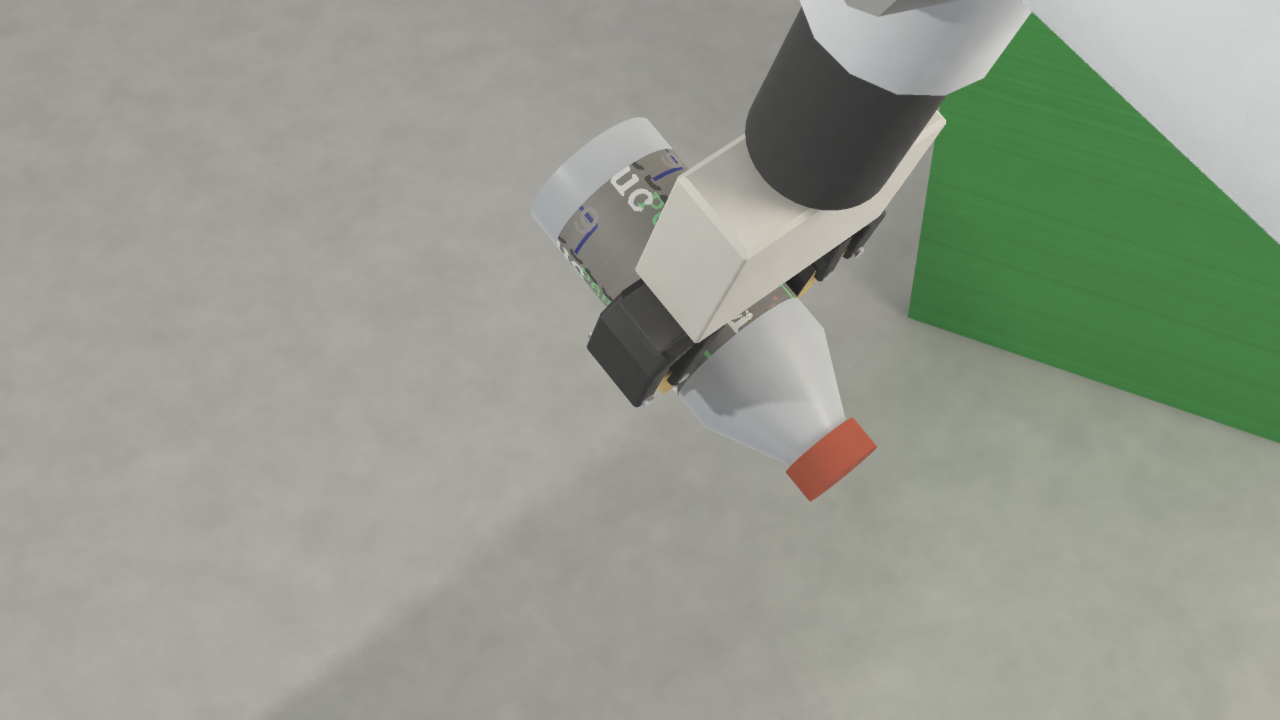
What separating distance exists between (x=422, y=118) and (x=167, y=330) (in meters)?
0.48

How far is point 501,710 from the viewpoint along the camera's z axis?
65.50 inches

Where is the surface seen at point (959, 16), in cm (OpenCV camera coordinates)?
(7.1, -7.6, 38.3)

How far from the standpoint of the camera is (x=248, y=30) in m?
2.44

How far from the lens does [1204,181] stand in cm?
171.1

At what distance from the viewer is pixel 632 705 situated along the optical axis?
65.63 inches

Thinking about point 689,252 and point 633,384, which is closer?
point 689,252

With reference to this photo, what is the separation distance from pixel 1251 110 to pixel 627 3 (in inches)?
89.77

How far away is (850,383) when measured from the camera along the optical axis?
1960 millimetres

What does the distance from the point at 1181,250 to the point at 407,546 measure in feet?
2.83

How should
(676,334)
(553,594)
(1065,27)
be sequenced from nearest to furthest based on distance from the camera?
(1065,27) → (676,334) → (553,594)

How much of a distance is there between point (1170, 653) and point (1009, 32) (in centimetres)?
142.8

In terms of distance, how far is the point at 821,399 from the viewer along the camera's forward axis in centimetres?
58.0

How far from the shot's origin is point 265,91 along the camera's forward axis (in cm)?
233.9

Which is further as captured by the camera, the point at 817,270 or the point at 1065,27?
the point at 817,270

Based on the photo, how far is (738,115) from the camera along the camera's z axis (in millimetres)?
2298

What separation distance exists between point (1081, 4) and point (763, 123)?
17.9 cm

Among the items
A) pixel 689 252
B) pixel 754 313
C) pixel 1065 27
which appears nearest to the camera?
pixel 1065 27

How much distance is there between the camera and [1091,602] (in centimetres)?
174.8

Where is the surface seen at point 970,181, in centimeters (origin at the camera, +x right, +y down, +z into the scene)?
(35.6, -19.2, 184.9)

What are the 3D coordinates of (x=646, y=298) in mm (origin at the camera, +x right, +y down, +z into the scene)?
(2, -19, 533)

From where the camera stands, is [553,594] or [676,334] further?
[553,594]

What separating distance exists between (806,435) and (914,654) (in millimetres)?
1178
